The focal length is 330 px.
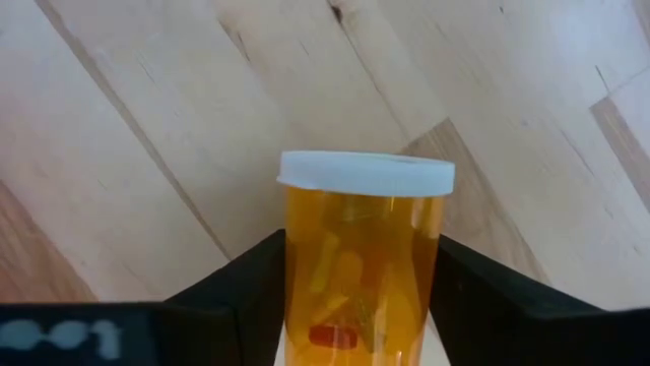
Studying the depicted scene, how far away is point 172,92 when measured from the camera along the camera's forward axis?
0.107 m

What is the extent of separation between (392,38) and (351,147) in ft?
0.127

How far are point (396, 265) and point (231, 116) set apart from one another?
0.071 metres

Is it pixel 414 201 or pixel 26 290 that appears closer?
pixel 414 201

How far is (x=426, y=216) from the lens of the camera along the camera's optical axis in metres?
0.075

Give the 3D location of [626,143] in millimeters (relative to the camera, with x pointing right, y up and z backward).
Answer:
(108, 15, -117)

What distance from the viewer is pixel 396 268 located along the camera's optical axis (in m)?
0.076

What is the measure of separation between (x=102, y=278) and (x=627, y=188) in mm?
188

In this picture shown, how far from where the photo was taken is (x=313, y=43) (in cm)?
10.8

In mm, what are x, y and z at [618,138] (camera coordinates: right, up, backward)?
(104, 17, -117)

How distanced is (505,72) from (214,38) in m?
0.098

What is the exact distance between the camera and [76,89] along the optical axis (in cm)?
10.5

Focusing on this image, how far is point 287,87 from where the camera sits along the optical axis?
4.27 inches

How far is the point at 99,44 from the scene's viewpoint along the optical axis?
0.104 metres

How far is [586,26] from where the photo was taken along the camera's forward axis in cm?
11.2

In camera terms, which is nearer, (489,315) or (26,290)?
(489,315)
